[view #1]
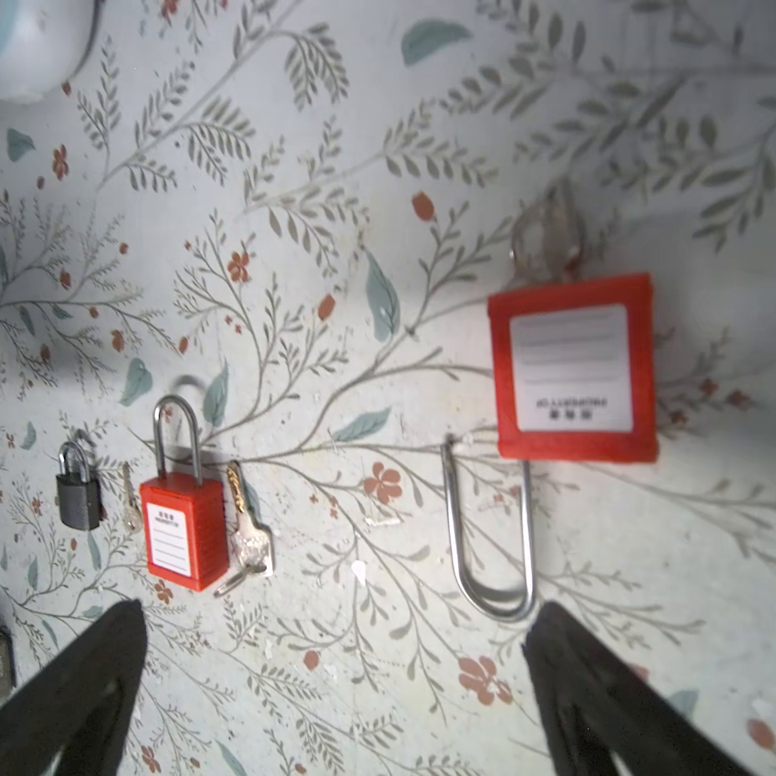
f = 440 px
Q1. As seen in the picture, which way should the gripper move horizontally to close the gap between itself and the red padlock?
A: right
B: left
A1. A

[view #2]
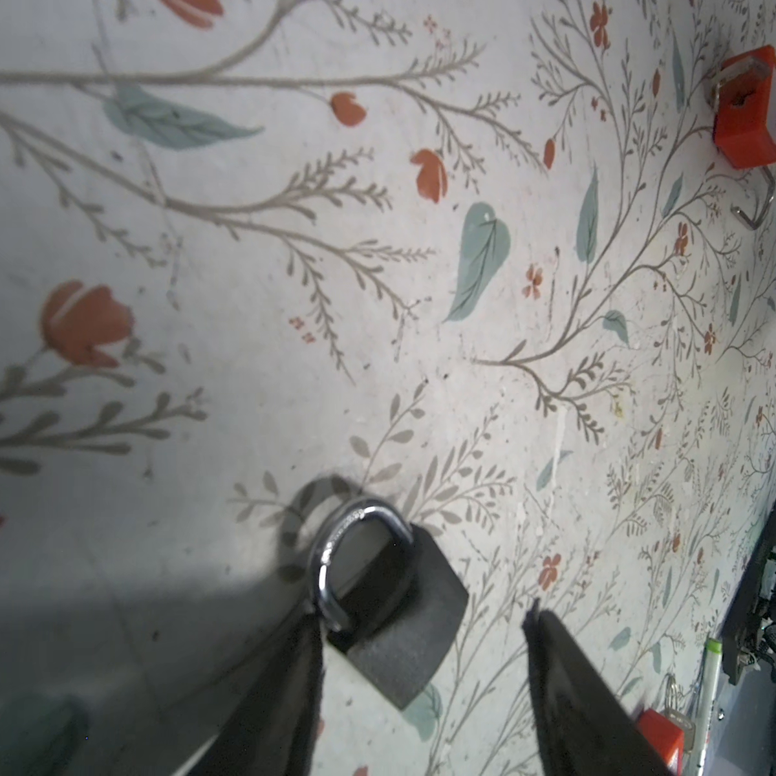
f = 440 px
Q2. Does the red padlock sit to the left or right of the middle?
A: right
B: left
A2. A

